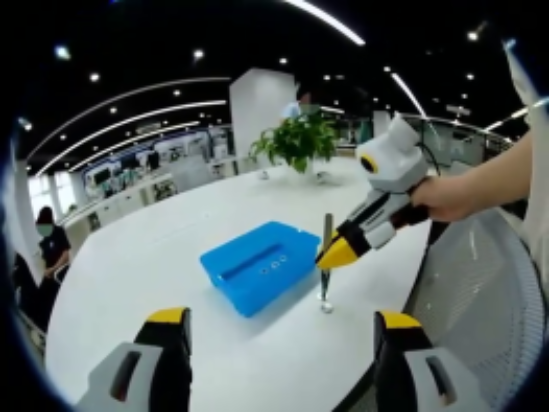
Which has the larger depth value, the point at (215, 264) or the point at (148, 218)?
point at (148, 218)
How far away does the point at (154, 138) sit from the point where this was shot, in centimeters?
375.4
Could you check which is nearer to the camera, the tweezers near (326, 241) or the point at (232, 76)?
tweezers near (326, 241)
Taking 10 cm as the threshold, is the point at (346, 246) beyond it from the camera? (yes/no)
yes
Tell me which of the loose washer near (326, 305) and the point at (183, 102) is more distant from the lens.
point at (183, 102)
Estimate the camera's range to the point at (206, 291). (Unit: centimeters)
26.9
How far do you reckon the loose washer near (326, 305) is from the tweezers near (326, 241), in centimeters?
9.3
